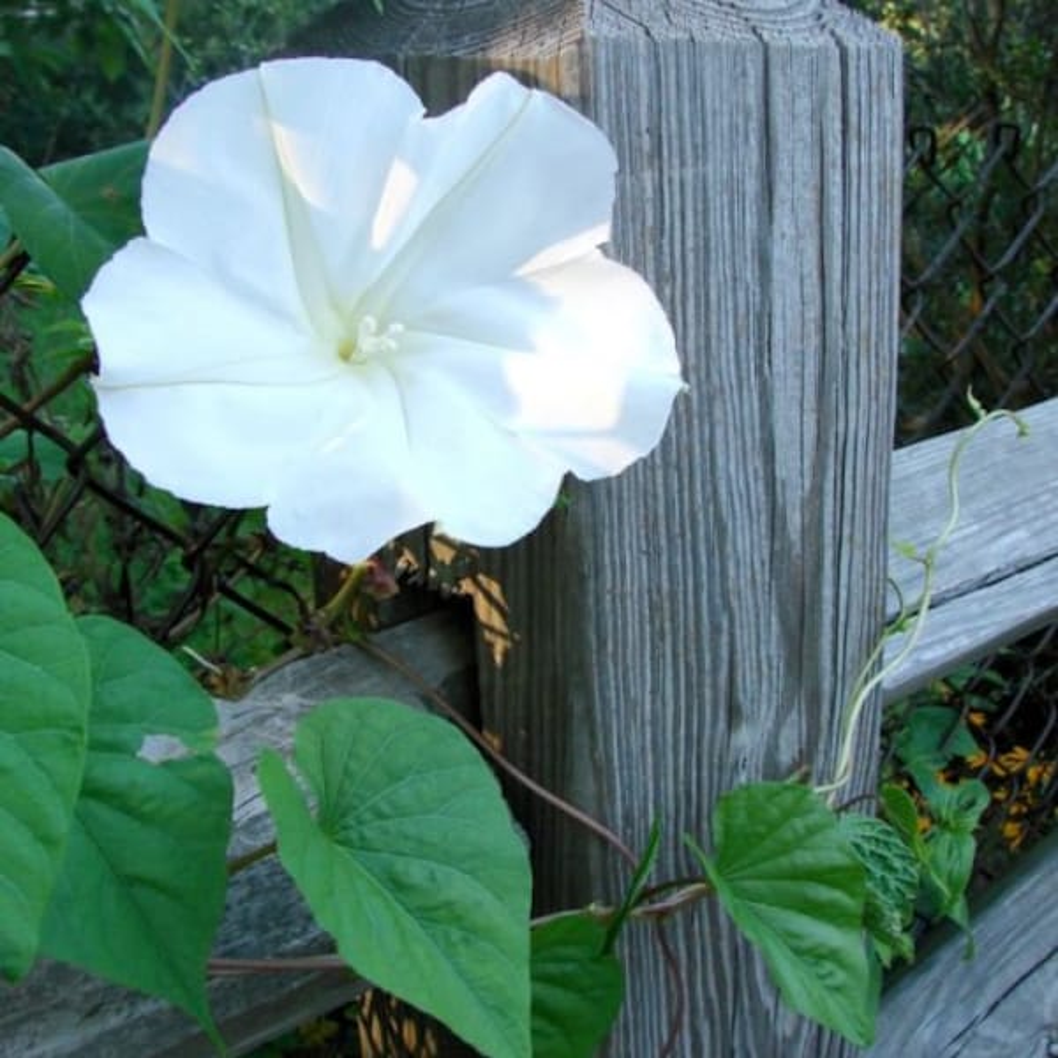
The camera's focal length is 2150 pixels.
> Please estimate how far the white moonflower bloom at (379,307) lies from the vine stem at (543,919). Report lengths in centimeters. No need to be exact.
17 cm
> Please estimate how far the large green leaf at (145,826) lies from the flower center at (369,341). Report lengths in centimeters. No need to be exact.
12 cm
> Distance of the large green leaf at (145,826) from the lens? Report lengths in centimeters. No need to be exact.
45 cm
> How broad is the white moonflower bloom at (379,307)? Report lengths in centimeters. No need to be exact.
12 cm
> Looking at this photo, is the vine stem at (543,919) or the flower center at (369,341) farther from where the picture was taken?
The vine stem
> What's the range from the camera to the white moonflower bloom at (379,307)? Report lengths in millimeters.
481 mm
